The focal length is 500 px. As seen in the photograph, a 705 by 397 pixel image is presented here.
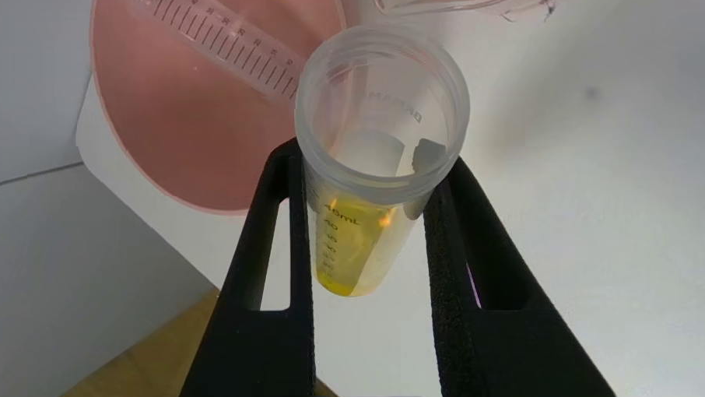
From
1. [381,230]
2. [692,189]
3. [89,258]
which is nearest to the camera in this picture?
[381,230]

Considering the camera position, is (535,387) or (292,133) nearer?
(535,387)

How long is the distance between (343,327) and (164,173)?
152mm

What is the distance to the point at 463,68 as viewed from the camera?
25.6cm

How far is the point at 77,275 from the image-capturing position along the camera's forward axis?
0.520 metres

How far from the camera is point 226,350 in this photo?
74 millimetres

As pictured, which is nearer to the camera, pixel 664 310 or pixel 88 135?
pixel 664 310

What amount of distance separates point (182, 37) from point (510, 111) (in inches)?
6.65

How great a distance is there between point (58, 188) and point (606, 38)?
0.411 metres

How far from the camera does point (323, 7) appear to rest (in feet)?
0.871

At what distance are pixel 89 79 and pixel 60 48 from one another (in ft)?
0.137

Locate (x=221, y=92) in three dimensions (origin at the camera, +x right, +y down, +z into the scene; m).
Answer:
(-0.080, -0.065, 0.298)

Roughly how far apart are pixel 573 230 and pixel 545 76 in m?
0.078

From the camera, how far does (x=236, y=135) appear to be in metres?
0.293

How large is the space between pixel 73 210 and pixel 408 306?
0.325 m

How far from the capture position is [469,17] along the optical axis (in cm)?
24.7

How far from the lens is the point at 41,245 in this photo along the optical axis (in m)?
0.436

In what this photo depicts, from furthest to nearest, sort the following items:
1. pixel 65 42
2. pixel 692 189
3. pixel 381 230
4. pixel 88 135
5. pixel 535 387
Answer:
1. pixel 88 135
2. pixel 65 42
3. pixel 692 189
4. pixel 381 230
5. pixel 535 387

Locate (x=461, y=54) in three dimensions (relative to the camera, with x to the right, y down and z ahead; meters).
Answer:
(0.055, -0.073, 0.254)

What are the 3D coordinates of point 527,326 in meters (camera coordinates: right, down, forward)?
(0.026, 0.019, 0.078)

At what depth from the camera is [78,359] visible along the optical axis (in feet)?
2.134

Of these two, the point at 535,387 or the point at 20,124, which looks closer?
the point at 535,387

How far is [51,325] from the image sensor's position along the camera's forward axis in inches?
21.30
